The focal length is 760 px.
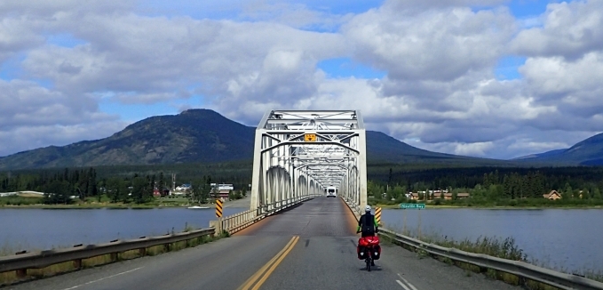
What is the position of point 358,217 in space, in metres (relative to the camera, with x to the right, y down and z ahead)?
(3.65, 4.64, 48.50)

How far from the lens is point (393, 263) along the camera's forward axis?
65.9ft

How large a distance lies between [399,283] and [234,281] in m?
3.20

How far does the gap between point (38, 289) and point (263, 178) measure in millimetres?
39011

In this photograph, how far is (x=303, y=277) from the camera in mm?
15455

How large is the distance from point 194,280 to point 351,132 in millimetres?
42074

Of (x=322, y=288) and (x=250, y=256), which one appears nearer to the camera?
(x=322, y=288)

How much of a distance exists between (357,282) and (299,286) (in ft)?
4.98

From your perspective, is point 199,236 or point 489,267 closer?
point 489,267

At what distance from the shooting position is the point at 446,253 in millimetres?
19774

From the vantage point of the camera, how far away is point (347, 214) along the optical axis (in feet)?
195

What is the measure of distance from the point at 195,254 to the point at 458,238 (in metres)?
22.6

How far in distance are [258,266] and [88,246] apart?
422 centimetres

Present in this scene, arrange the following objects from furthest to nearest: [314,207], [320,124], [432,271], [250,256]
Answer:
[314,207] > [320,124] > [250,256] > [432,271]

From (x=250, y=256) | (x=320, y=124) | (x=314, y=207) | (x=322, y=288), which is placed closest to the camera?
(x=322, y=288)

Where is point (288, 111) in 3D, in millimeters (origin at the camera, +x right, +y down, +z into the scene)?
(-1146, -2876, 65582)

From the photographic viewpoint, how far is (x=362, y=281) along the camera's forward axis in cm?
1496

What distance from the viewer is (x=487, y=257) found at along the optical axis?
16.0m

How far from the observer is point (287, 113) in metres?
65.6

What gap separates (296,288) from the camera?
13.4 metres

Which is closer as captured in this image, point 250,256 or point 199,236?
point 250,256

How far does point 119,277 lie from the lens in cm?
1576

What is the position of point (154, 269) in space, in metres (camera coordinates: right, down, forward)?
(-3.44, 2.91, 17.78)
